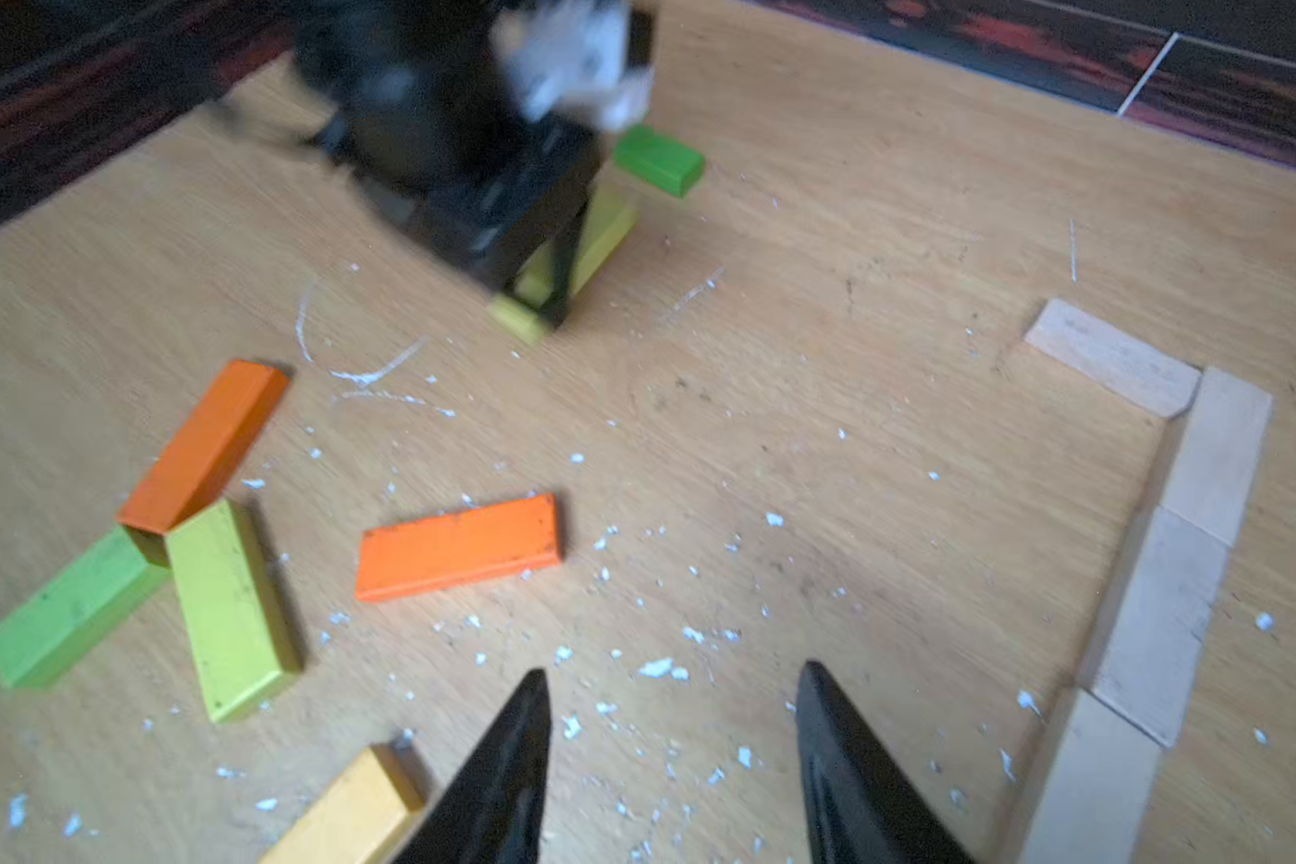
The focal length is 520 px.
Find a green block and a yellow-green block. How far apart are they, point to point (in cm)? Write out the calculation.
Green block: at (79, 608), depth ≈ 22.6 cm
Yellow-green block: at (244, 653), depth ≈ 21.4 cm
Offset across the image ≈ 8.3 cm
Depth offset = 22.6 - 21.4 = 1.2 cm
Straight-line distance = √(offset across the image² + depth offset²) = √(8.3² + 1.2²) = 8.4 cm
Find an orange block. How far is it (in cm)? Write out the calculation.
Pixel: (182, 486)
Opposite edges: (178, 431), (233, 471)
Apparent size = √((233 - 178)² + (471 - 431)²) = 68 px
Real size ≈ 3.4 cm
Depth = focal length × real size / apparent size = 520 × 3.4 / 68 = 26.0 cm
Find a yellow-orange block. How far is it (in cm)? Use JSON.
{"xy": [352, 827], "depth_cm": 18.5}
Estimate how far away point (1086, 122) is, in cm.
38.2
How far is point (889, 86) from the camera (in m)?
0.409
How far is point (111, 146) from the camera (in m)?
0.438
